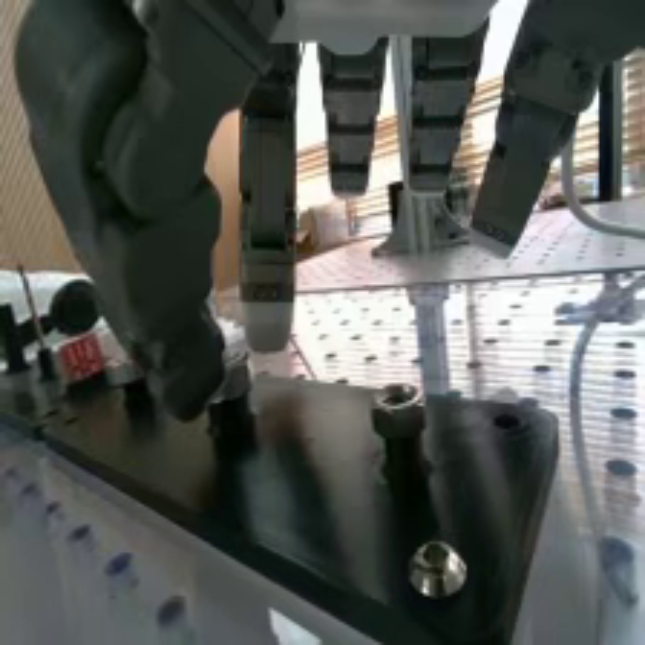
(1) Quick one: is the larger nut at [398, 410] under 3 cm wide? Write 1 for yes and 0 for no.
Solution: 1
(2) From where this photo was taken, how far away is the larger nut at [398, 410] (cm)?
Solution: 9.0
